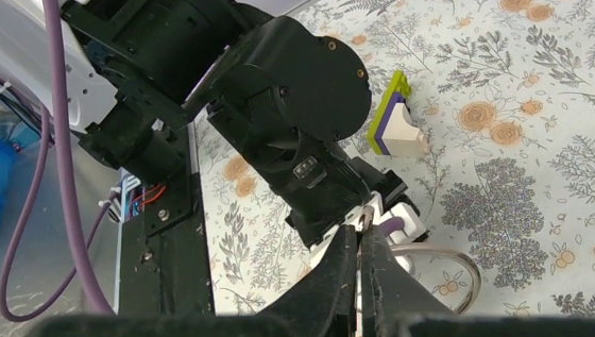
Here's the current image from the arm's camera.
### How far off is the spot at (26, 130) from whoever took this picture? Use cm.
about 93.0 centimetres

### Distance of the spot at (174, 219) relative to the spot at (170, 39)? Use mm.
about 365 millimetres

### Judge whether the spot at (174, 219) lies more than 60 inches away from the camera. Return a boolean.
false

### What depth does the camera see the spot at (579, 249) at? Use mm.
about 339 millimetres

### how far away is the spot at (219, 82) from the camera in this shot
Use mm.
about 258 millimetres

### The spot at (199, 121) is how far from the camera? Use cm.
about 71.0 centimetres

